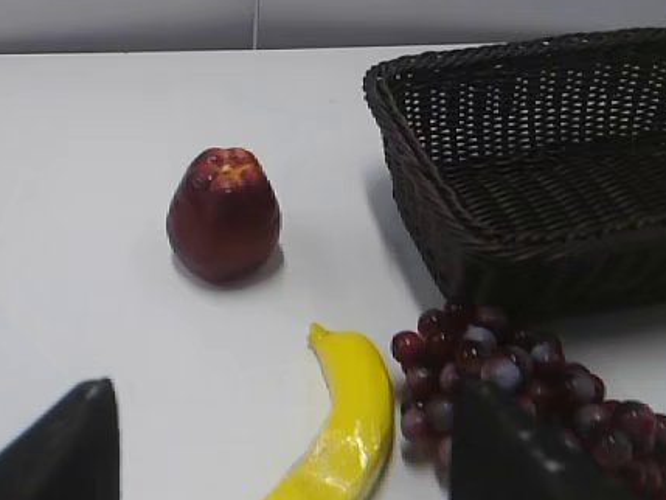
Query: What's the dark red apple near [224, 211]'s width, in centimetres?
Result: The estimated width of the dark red apple near [224, 211] is 7.3 centimetres.
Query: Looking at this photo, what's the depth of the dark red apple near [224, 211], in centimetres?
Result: Looking through the camera, the dark red apple near [224, 211] is about 45.8 centimetres away.
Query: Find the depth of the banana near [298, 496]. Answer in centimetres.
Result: Measured from the camera, the banana near [298, 496] is 36.5 centimetres away.
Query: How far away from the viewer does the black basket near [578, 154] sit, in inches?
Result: The estimated depth of the black basket near [578, 154] from the camera is 22.7 inches.
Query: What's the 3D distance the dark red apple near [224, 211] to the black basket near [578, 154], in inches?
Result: The Euclidean distance from the dark red apple near [224, 211] to the black basket near [578, 154] measures 11.3 inches.
